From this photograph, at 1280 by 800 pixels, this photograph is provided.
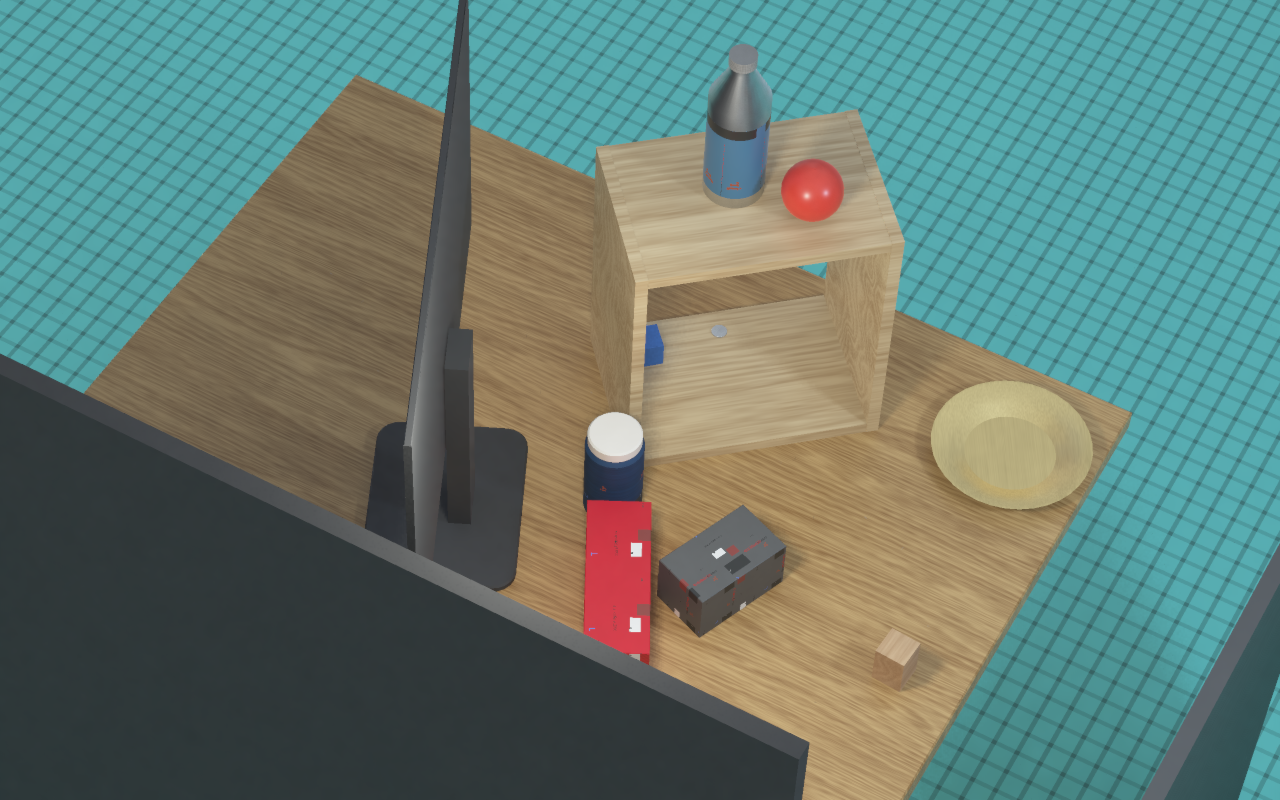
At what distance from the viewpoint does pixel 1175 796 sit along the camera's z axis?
11.231 feet

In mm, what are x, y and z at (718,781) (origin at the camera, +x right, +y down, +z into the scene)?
(69, 336, 2912)

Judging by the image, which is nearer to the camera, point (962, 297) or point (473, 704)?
point (473, 704)

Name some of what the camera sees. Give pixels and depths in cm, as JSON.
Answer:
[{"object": "box", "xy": [618, 575], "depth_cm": 351.9}, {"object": "block", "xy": [895, 660], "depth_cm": 348.8}]

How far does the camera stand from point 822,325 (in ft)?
12.522

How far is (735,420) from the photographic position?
12.226ft

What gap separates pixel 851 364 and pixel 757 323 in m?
0.128

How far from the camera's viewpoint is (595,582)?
3.513 m

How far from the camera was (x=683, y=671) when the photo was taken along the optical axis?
3.531 metres

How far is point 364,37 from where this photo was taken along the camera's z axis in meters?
5.017

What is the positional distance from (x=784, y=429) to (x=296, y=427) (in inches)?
21.62

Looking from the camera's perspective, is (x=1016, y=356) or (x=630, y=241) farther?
(x=1016, y=356)

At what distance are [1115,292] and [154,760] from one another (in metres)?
1.827

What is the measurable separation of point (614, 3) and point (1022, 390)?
1522 mm

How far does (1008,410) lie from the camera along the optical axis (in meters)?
3.756

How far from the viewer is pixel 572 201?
3.942 metres

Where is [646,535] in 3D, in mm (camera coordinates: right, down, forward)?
(7, 146, 3553)

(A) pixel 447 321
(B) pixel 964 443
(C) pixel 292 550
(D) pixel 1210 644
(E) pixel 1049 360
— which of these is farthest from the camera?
(E) pixel 1049 360
